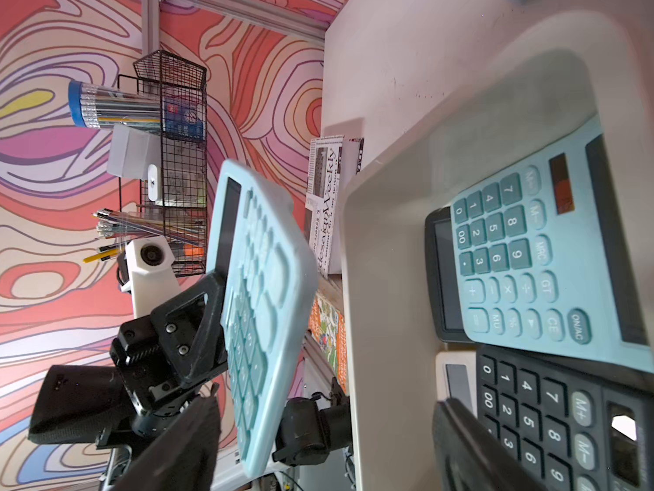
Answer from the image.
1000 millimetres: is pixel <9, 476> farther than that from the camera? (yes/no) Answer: no
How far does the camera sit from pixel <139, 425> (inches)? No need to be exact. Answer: 11 inches
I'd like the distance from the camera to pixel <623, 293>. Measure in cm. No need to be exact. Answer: 15 centimetres
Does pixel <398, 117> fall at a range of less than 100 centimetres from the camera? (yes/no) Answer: yes
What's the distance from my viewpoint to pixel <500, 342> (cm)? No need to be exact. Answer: 22 centimetres
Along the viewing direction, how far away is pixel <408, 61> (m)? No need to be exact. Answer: 0.43 metres
